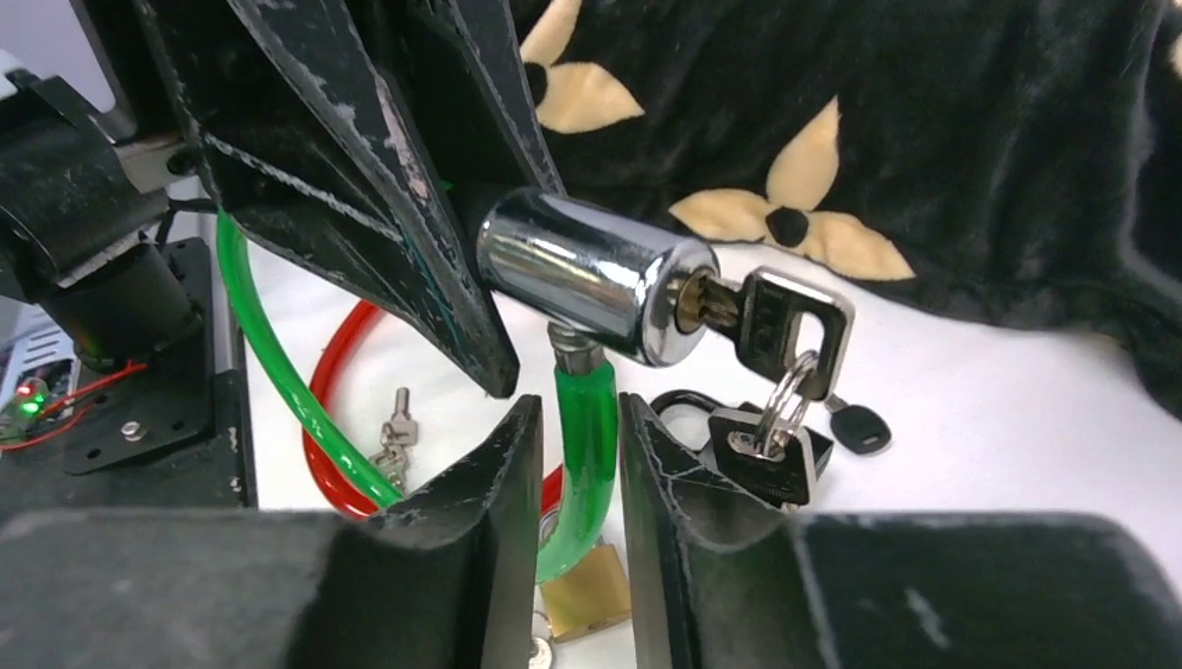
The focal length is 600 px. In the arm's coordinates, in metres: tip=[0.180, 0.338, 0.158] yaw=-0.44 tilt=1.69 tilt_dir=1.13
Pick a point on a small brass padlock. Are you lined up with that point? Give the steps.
Small brass padlock: at (588, 593)
Spot straight below the gripper: (589, 620)
Error right in the image ≈ 0.000 m
Error up in the image ≈ 0.011 m
Image right, in the arm's axes = (cos(yaw), sin(yaw)) = (cos(-0.44), sin(-0.44)) = (0.905, -0.426)
Image up, in the arm's axes = (-sin(yaw), cos(yaw)) = (0.426, 0.905)
Move = error right × image right + error up × image up = 0.000 × (0.905, -0.426) + 0.011 × (0.426, 0.905) = (0.005, 0.010) m
Target = tip + move = (0.180, 0.338) + (0.005, 0.010) = (0.185, 0.348) m
Length of the move = √(0.005² + 0.010²) = 0.011 m
Lined up (within 0.02 m)? 0.011 < 0.02, so yes
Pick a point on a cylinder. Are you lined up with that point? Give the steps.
Cylinder: at (588, 265)
Spot straight below the gripper: (589, 620)
Error right in the image ≈ 0.004 m
Error up in the image ≈ -0.022 m (measured parallel to the ground, though from here the point appears above the landing spot)
Image right, in the arm's axes = (cos(yaw), sin(yaw)) = (cos(-0.44), sin(-0.44)) = (0.905, -0.426)
Image up, in the arm's axes = (-sin(yaw), cos(yaw)) = (0.426, 0.905)
Move = error right × image right + error up × image up = 0.004 × (0.905, -0.426) + (-0.022) × (0.426, 0.905) = (-0.006, -0.022) m
Target = tip + move = (0.180, 0.338) + (-0.006, -0.022) = (0.174, 0.316) m
Length of the move = √((-0.006)² + (-0.022)²) = 0.023 m
Lined up (within 0.02 m)? 0.023 ≥ 0.02, so no
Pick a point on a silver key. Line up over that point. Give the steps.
Silver key: at (400, 428)
Spot straight below the gripper: (589, 620)
Error right in the image ≈ -0.101 m
Error up in the image ≈ 0.104 m
Image right, in the arm's axes = (cos(yaw), sin(yaw)) = (cos(-0.44), sin(-0.44)) = (0.905, -0.426)
Image up, in the arm's axes = (-sin(yaw), cos(yaw)) = (0.426, 0.905)
Move = error right × image right + error up × image up = -0.101 × (0.905, -0.426) + 0.104 × (0.426, 0.905) = (-0.047, 0.137) m
Target = tip + move = (0.180, 0.338) + (-0.047, 0.137) = (0.133, 0.475) m
Length of the move = √((-0.047)² + 0.137²) = 0.145 m
Lined up already (within 0.02 m)? 0.145 ≥ 0.02, so no
